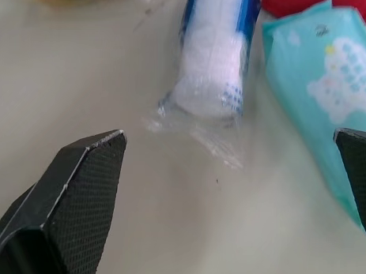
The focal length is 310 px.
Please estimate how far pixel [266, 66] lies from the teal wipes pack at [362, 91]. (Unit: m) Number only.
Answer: 0.04
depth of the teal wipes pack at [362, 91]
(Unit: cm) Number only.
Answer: 13
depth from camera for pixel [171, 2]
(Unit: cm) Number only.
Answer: 17
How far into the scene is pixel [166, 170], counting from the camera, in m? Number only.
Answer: 0.14
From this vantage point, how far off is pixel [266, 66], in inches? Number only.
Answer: 6
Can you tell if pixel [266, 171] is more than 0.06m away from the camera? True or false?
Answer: True.
